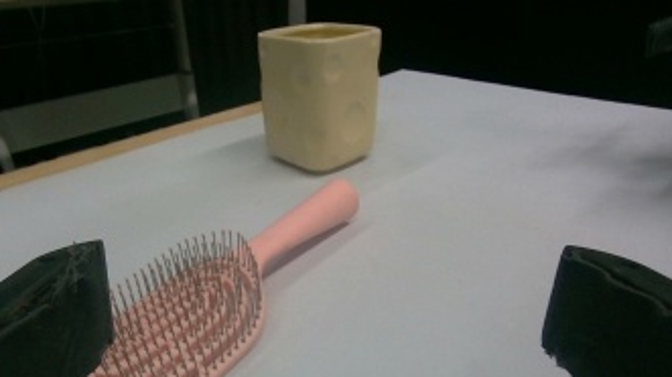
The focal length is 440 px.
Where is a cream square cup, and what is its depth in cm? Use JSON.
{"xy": [317, 55], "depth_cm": 32.6}
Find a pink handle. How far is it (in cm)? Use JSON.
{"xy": [325, 209], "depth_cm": 28.7}
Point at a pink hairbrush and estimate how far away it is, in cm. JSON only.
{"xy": [189, 307], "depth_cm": 22.3}
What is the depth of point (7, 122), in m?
1.498
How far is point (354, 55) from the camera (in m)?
0.341
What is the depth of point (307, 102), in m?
0.349
